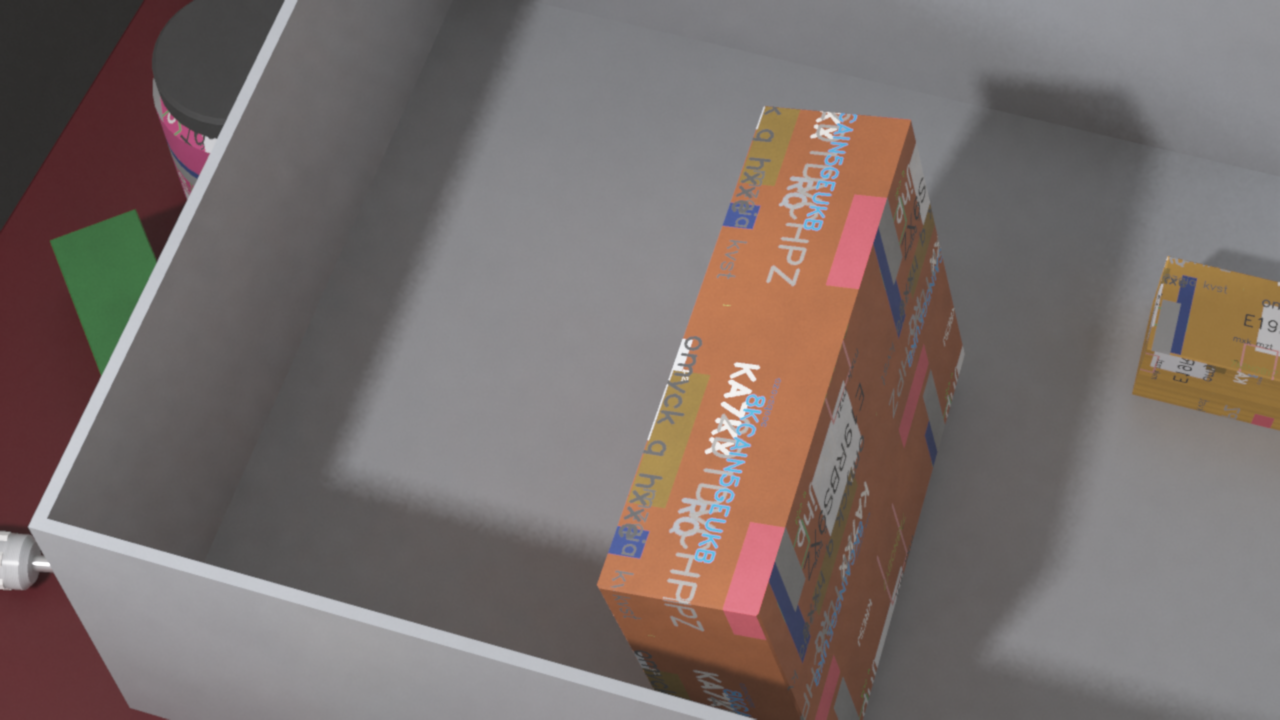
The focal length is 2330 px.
Ranking the spot at pixel (x=343, y=135) and the box at (x=793, y=430) by depth, the farther comes out as the spot at pixel (x=343, y=135).
The spot at pixel (x=277, y=320) has a depth from the camera of 100.5 cm.
Taking depth into account, the spot at pixel (x=343, y=135) and the box at (x=793, y=430) are 30.3 cm apart.
The z-distance from the camera to the spot at pixel (x=1193, y=79) is 103.9 cm.
